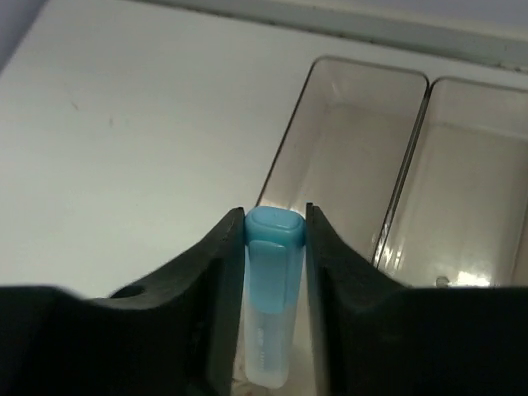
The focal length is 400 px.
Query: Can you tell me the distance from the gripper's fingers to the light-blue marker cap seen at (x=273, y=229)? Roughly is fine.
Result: 10 mm.
